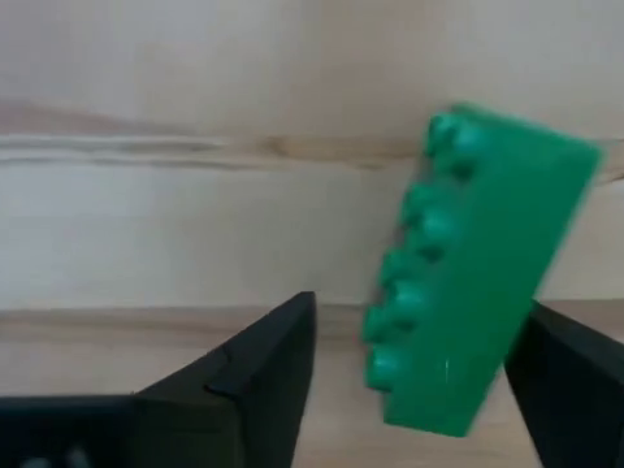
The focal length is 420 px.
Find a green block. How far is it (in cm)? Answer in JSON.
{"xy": [490, 202], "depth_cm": 7.3}
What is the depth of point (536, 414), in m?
0.084
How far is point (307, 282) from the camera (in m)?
0.115
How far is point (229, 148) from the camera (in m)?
0.100
